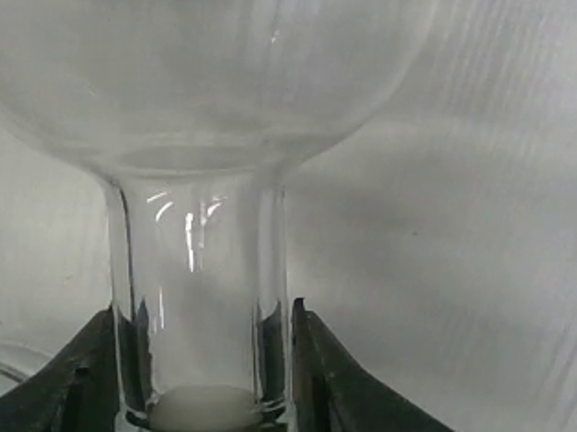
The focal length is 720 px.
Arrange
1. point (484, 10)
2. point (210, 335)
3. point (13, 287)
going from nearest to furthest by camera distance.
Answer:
1. point (210, 335)
2. point (484, 10)
3. point (13, 287)

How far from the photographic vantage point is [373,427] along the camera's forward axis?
86mm

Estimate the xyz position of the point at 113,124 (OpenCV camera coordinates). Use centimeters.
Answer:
(-3.4, -1.8, 13.7)

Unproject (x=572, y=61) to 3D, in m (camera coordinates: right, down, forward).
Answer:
(0.066, -0.036, 0.172)

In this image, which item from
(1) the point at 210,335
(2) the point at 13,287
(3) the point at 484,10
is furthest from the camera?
(2) the point at 13,287

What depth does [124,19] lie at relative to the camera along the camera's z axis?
0.459ft

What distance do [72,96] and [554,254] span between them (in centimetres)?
11.9

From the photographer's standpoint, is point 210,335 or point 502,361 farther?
point 502,361

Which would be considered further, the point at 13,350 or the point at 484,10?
the point at 13,350

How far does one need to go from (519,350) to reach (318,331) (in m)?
0.078

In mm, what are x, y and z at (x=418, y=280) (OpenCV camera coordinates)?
(33, 17, 189)

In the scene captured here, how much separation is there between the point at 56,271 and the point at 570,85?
0.152m

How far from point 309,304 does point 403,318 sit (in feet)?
0.083

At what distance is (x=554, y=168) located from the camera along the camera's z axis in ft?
0.580

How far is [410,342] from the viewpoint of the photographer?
192 mm

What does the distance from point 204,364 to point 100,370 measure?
25 mm

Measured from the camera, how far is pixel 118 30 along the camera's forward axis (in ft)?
0.457

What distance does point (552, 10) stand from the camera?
0.172 m

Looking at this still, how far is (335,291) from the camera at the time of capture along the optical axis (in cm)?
19.5

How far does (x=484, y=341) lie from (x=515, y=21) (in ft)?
0.259

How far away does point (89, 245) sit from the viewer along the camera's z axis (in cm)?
21.3

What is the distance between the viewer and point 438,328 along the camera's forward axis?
0.190m
